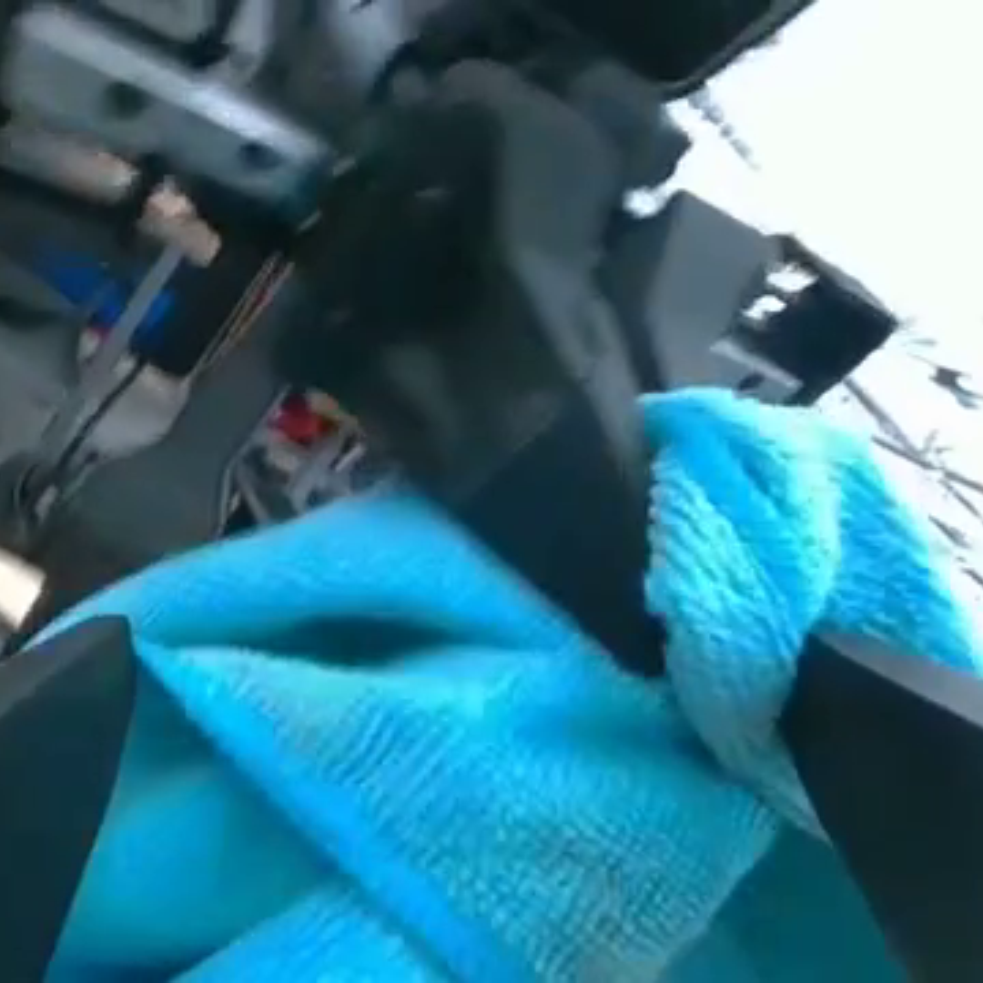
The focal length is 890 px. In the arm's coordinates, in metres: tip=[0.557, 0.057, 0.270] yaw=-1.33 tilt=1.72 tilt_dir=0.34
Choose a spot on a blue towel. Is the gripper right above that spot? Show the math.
Blue towel: pixel (424, 804)
Where the gripper would land: (452, 643)
Error right in the picture ~ 0.004 m
Error up in the picture ~ -0.016 m
Picture right, in the arm's axes = (cos(yaw), sin(yaw)) = (cos(-1.33), sin(-1.33)) = (0.238, -0.971)
Picture up, in the arm's axes = (-sin(yaw), cos(yaw)) = (0.971, 0.238)
Move = error right * picture right + error up * picture up = 0.004 * (0.238, -0.971) + (-0.016) * (0.971, 0.238) = (-0.015, -0.008) m
Goal = tip + move = (0.557, 0.057) + (-0.015, -0.008) = (0.542, 0.049) m
Distance to move = sqrt((-0.015)**2 + (-0.008)**2) = 0.017 m
Lined up (within 0.02 m)? 0.017 < 0.02, so yes
